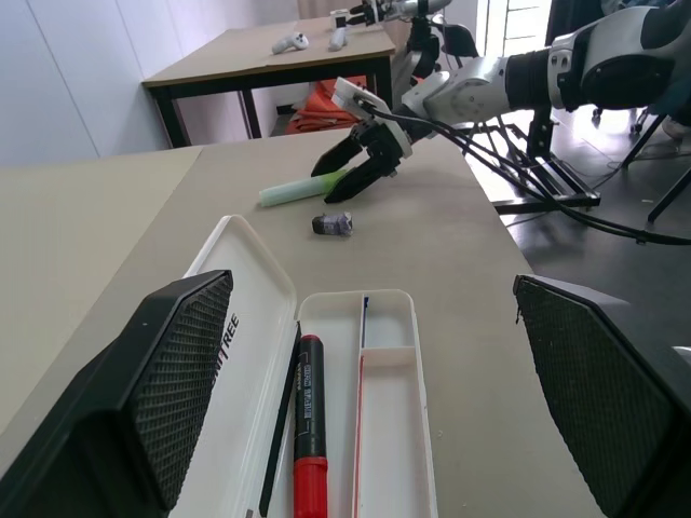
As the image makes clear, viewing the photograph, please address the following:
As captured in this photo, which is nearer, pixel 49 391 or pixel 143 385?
pixel 143 385

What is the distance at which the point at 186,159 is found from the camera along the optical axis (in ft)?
2.337

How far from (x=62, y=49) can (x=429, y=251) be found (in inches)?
36.89

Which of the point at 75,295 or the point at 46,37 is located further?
the point at 46,37

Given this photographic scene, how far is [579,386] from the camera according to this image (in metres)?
0.075

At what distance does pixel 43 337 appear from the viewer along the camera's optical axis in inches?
14.60

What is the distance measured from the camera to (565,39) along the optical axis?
372 mm

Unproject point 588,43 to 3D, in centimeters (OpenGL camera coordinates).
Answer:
(20.9, 18.5, -35.4)

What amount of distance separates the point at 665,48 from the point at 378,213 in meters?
0.269

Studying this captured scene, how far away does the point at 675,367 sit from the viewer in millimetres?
60

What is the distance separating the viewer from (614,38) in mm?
333

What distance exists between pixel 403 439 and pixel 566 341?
0.605 ft

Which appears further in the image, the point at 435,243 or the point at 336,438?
the point at 435,243

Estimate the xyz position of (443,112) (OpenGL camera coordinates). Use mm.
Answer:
(107, 159, -450)

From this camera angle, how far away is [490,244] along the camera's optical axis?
0.388 m

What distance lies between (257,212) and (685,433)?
0.471 meters

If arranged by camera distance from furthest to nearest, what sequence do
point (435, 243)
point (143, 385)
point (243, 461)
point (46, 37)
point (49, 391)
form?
point (46, 37) > point (435, 243) > point (49, 391) > point (243, 461) > point (143, 385)

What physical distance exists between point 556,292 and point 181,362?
2.87 inches

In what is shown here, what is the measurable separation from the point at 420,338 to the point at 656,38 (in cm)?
28.7

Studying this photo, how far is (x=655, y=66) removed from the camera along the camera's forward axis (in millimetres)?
316

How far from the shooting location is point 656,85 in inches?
12.77

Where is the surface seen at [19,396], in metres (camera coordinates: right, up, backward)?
(-0.243, -0.102, -0.317)

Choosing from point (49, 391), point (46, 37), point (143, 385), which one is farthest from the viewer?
point (46, 37)
